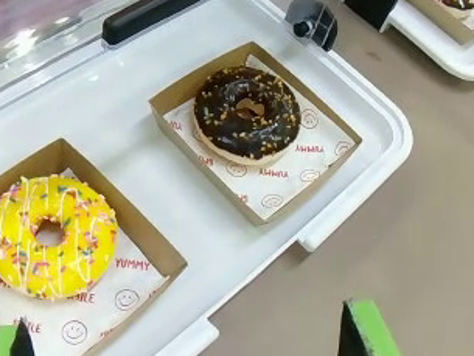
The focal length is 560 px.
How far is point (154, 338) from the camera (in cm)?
38.8
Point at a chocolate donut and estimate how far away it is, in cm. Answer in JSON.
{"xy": [246, 112], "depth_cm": 47.8}
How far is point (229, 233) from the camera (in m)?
0.441
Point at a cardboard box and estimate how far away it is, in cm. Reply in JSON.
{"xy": [184, 89], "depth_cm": 48.6}
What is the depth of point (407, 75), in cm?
57.4
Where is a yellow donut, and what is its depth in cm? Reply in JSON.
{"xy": [39, 269], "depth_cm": 37.7}
